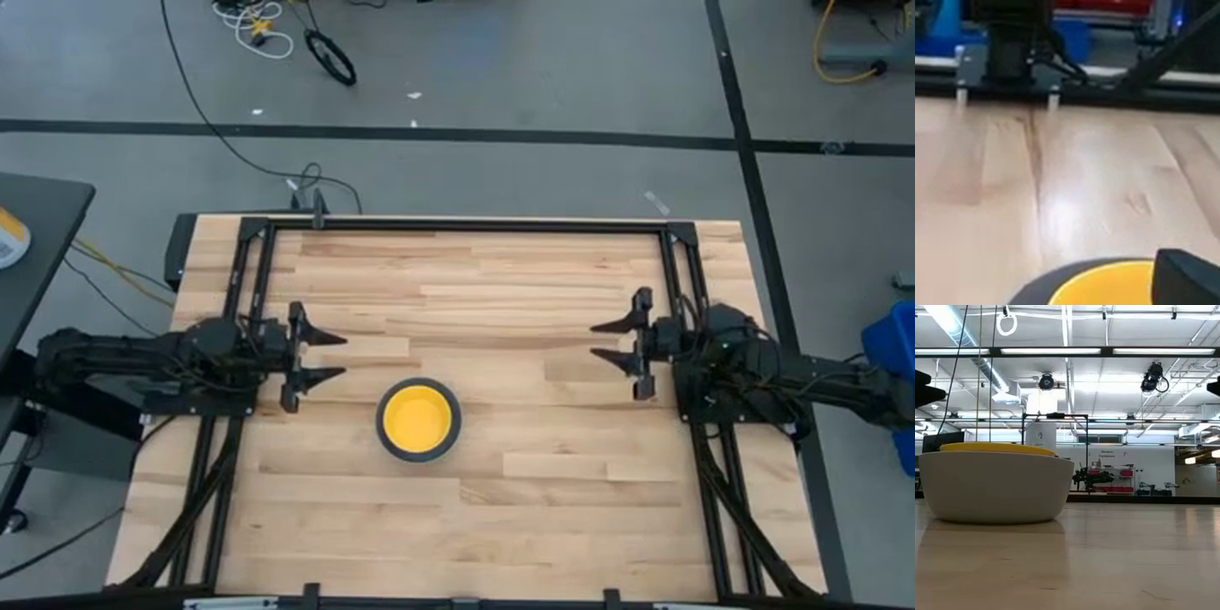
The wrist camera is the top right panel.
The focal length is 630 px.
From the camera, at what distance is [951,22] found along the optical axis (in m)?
2.67

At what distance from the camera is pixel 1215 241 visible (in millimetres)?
501

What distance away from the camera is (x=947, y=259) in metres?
0.43

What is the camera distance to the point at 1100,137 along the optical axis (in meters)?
0.68

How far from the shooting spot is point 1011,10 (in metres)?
0.72

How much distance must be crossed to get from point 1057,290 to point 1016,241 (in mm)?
178

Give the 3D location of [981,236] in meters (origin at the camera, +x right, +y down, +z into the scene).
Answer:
(-0.064, 0.062, 0.464)

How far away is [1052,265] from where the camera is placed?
1.441 ft

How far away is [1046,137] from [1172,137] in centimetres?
14.0

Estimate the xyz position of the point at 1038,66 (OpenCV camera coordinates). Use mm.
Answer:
(-39, -106, 790)

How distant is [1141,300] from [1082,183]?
0.867 ft

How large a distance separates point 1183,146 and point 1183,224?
176 mm

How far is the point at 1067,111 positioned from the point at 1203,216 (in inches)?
10.06

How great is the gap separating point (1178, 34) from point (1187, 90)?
0.08 meters

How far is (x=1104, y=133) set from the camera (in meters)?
0.70

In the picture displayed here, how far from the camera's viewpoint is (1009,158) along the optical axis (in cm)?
60.5

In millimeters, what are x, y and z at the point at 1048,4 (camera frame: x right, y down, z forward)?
(-24, -167, 725)

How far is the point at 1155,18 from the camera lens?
4.09m
